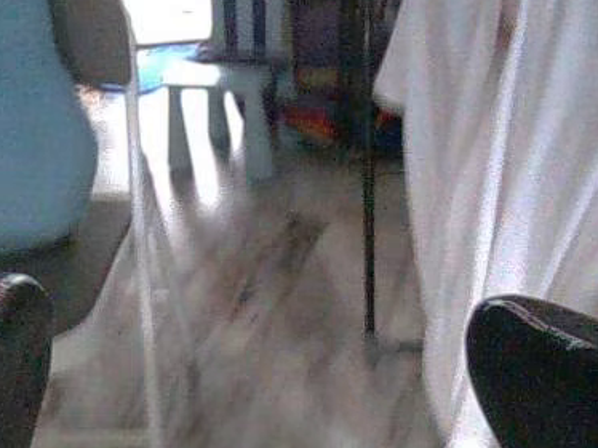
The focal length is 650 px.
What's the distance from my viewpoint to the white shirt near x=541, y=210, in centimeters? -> 57.3
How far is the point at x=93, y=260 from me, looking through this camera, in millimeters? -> 805
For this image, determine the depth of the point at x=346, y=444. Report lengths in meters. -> 1.043
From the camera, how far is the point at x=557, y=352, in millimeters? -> 84
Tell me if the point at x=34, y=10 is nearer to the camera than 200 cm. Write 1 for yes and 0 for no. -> 1
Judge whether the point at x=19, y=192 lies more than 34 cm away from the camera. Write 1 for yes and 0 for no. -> 1
